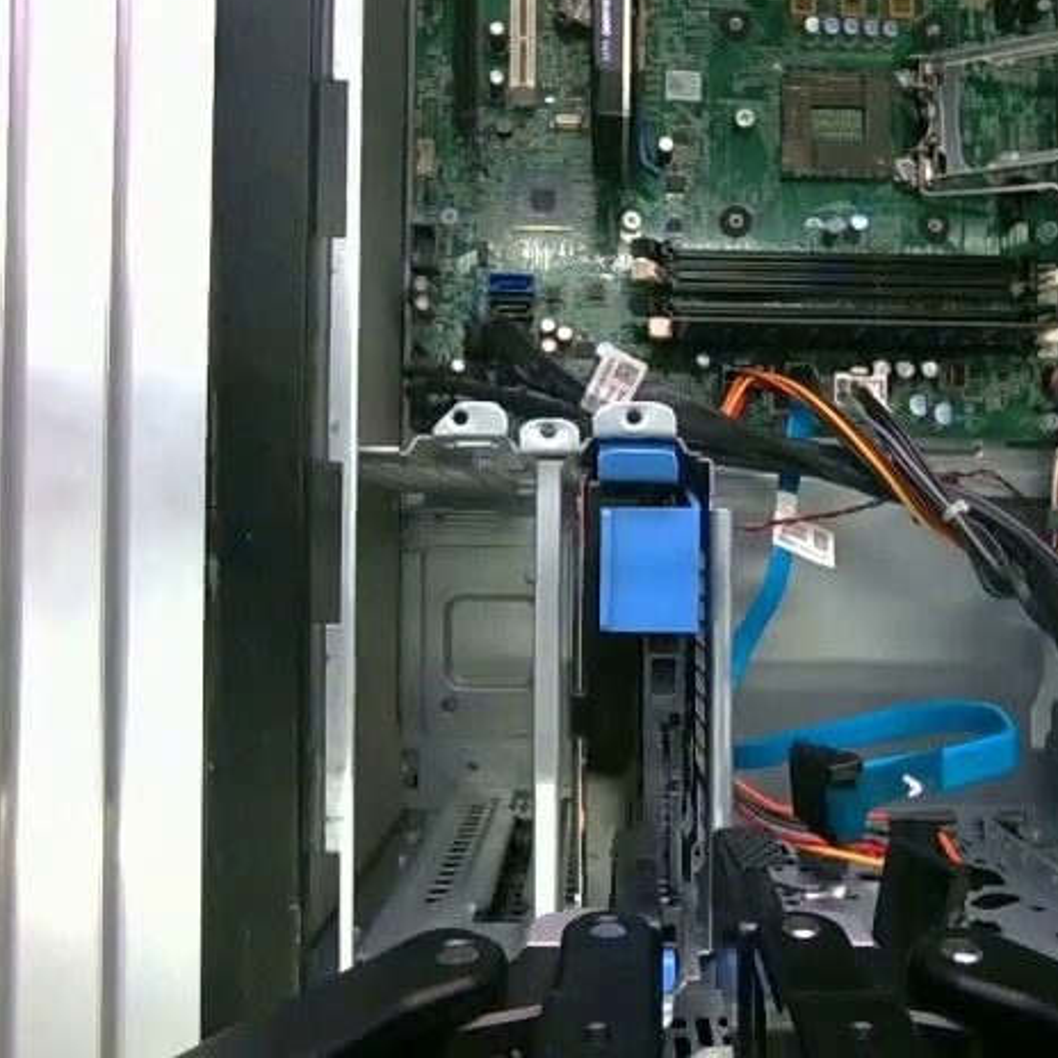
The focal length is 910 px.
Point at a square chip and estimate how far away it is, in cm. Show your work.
Position in the image: (835, 112)
Edges: (783, 125), (890, 125)
Apparent size = 890 - 783 = 107 px
Actual size ≈ 4.0 cm
Distance from the camera = focal length * actual size / apparent size = 910 * 4.0 / 107 = 34.0 cm
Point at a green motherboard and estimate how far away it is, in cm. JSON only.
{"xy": [751, 53], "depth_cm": 33.6}
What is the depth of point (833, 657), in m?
0.350
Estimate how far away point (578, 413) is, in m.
0.270
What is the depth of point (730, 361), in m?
0.328
